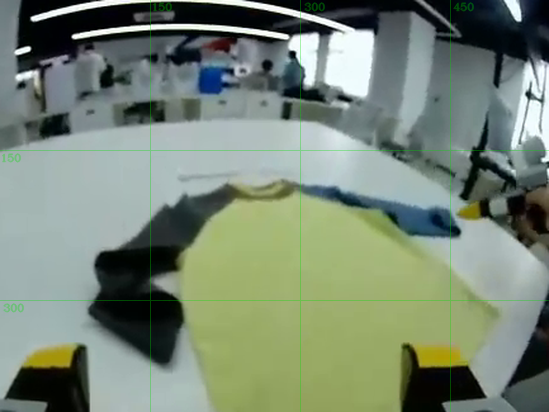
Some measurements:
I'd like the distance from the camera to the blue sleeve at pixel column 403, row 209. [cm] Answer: 51.5
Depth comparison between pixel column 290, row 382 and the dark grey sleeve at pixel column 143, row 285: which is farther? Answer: dark grey sleeve at pixel column 143, row 285
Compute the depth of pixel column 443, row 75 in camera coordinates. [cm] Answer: 369.3
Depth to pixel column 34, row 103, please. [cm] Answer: 149.3
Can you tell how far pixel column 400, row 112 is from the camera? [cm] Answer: 376.3
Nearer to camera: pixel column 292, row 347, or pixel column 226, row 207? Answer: pixel column 292, row 347
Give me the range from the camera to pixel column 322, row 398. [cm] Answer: 17.0
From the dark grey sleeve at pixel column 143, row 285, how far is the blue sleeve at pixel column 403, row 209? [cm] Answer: 49.3
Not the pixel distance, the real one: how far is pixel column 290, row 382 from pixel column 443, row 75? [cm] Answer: 528.2
